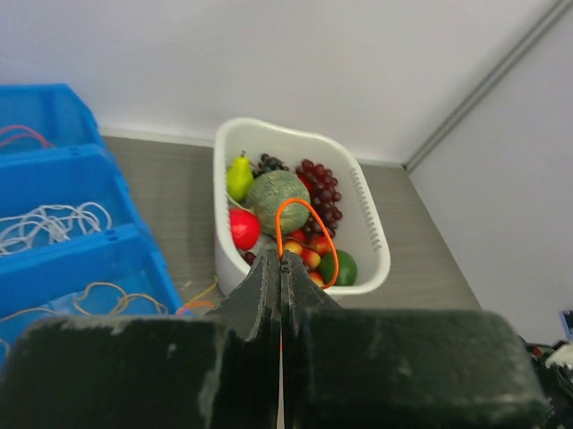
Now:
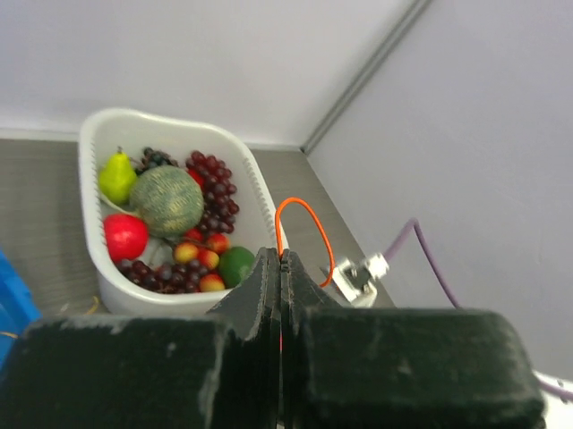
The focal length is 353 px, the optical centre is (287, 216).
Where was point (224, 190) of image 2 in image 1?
[330, 197]
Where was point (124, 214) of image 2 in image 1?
[242, 210]
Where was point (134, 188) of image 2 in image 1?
[252, 187]
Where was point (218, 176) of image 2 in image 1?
[325, 183]
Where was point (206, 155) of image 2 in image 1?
[315, 164]
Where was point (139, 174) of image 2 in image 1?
[255, 177]
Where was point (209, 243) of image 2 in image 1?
[312, 244]
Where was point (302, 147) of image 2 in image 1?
[404, 165]
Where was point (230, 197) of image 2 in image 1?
[335, 203]
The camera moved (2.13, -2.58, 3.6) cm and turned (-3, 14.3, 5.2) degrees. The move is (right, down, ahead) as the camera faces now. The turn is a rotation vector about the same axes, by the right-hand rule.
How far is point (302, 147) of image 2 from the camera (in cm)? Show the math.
Same point in image 1: (404, 165)
Lens distortion: small
Without the rotation = (404, 165) rotated by (3, -14.3, -5.2) degrees = (307, 143)
Disparity in x = 307 - 302 = 5 px, too small to triangulate
Depth by eye ~ 109.0 cm
